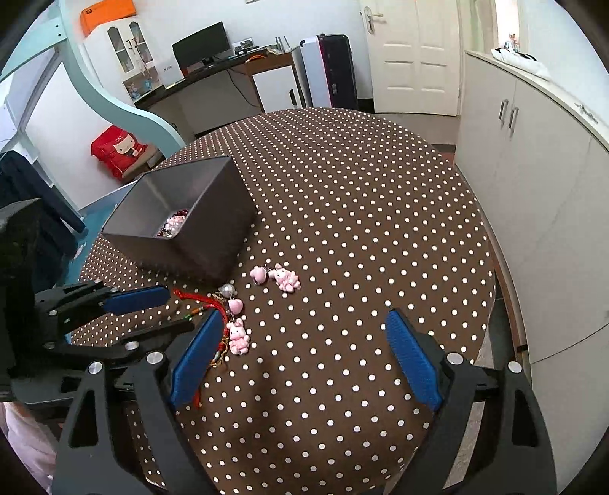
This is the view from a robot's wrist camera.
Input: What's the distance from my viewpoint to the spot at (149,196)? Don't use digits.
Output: twenty-four centimetres
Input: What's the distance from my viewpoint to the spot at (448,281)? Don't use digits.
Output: fifteen centimetres
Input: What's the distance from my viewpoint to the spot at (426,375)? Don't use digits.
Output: seven centimetres
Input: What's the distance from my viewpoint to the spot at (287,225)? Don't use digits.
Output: twenty-one centimetres
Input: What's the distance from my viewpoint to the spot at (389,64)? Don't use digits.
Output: one hundred thirty-eight centimetres
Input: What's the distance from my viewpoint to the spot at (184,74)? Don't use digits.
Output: one hundred forty-nine centimetres
